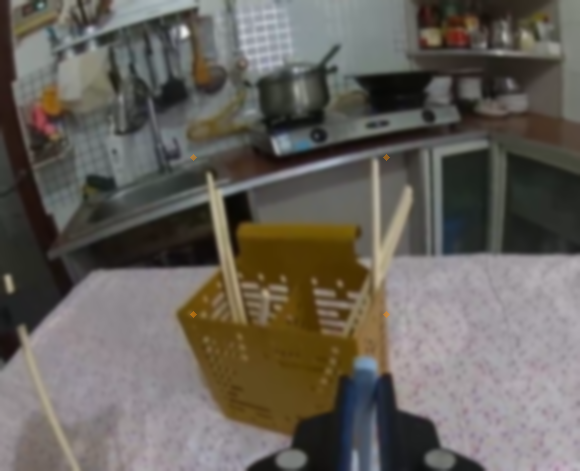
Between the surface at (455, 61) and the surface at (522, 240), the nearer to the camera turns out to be the surface at (522, 240).
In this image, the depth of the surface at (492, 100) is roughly 1.62 m.
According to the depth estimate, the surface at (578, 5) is 1.11 m from the camera.
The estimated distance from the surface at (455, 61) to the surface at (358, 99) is 0.57 m.
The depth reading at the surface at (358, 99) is 1.61 m.
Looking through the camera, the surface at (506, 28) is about 1.33 m away.
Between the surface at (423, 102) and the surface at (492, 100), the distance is 0.57 m.
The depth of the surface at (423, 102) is 1.35 m.
